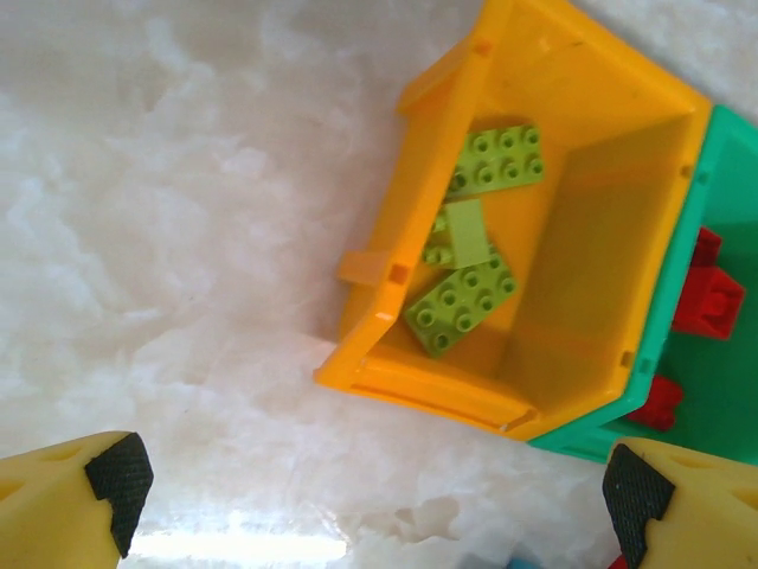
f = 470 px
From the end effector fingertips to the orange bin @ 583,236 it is 20 cm.
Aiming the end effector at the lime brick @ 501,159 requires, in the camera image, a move up.
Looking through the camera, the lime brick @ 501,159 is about 25 cm away.
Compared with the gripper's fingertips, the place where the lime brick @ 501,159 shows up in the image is higher.
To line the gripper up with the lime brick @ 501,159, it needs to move 7 cm right.
